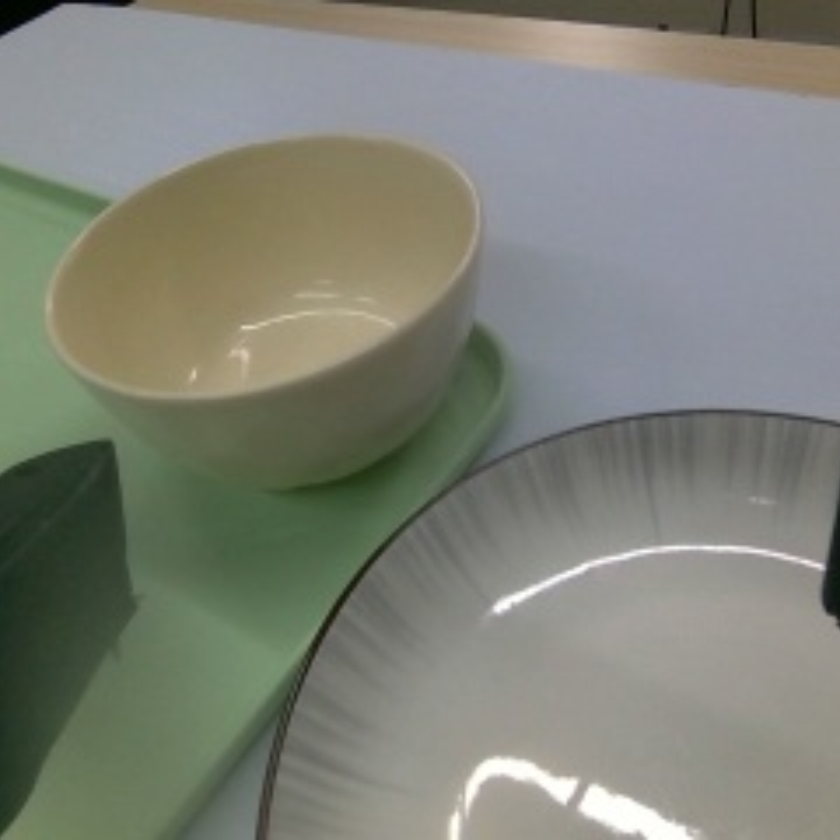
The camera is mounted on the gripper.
> Would the bowl @ <264, 292> go between two walls 30 centimeters apart?
Yes
> Estimate the true distance between the bowl @ <264, 292> and the plate @ <589, 673>. [cm]
Around 17.0 centimeters
> Camera distance of the bowl @ <264, 292> (cm)?
Around 27.2 centimeters
